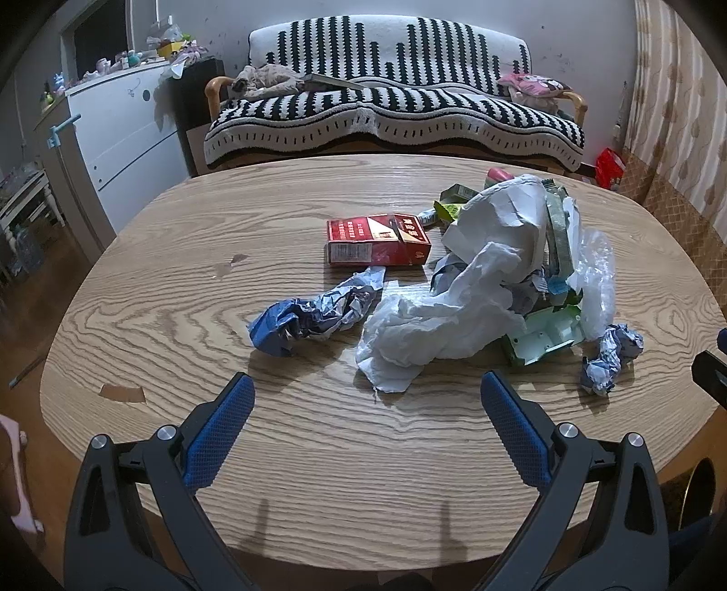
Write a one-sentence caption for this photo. A two-fingered gripper reaches toward a pile of crumpled paper and packaging on a wooden table in a living room.
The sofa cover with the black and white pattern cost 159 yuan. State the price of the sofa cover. The sofa cover cost 159 yuan.
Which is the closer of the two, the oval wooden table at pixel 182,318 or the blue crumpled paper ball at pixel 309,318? The blue crumpled paper ball
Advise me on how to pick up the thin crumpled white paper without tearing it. Pinch gently and lift slowly.
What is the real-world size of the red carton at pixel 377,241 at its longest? 8.8 centimetres
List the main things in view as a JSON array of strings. ["wooden table", "red box", "crumpled white paper", "crumpled blue wrappers", "green plastic piece", "clear plastic", "sofa with black and white cover", "curtain", "white cabinet", "gripper fingers"]
